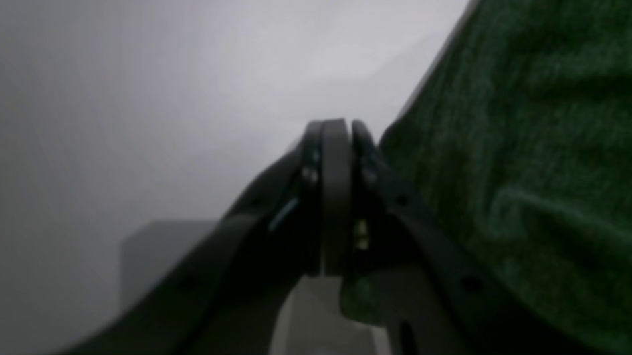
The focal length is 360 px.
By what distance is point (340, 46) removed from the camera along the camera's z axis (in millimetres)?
122

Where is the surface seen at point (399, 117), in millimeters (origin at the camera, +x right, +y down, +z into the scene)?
(29, -21, 122)

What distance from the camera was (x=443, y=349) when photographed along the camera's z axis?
0.201 feet

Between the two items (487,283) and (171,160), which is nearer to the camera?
(487,283)

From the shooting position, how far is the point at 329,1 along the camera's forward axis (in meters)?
0.122

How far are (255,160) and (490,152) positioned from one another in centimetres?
8.1

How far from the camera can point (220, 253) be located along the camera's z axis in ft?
0.229

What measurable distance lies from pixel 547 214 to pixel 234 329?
0.110 meters

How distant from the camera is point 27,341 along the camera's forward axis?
0.439ft

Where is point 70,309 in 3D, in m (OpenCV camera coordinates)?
(-0.085, 0.046, 0.132)

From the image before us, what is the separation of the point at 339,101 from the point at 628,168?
10.6cm

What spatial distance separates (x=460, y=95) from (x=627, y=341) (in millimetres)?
101

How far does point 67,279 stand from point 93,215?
0.025 metres

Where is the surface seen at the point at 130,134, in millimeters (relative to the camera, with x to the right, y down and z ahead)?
(-63, -15, 127)

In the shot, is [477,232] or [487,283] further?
[477,232]

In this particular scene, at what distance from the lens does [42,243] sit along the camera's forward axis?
0.132 m

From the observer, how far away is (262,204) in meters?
0.086

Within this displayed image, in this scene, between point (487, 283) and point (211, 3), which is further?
point (211, 3)

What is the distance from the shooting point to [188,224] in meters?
0.125

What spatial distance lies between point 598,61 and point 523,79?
0.081 ft

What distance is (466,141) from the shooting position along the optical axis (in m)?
0.123
